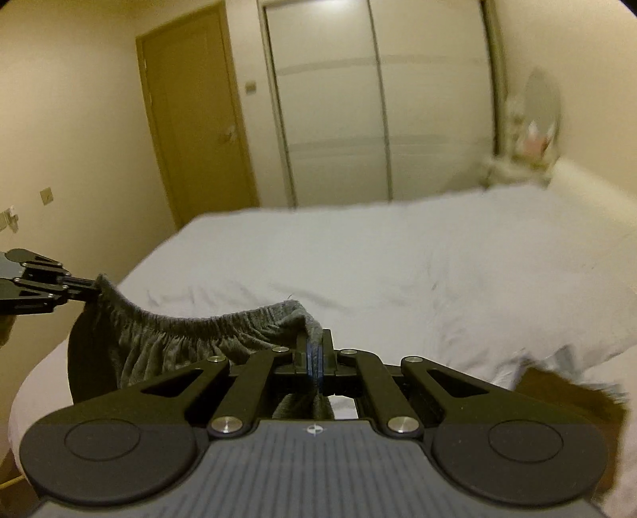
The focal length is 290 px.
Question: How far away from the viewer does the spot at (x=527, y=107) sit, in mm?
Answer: I'd say 1326 mm.

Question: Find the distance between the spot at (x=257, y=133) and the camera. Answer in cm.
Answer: I'd say 194.2 cm.

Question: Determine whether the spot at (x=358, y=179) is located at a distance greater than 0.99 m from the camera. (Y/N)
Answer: Y

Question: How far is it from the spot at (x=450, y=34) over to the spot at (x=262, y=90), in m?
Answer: Roughly 1.425 m in a straight line.

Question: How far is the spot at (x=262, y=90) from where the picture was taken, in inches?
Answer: 69.8 in or so.

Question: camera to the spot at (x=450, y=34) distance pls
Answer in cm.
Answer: Looks like 138.7 cm.

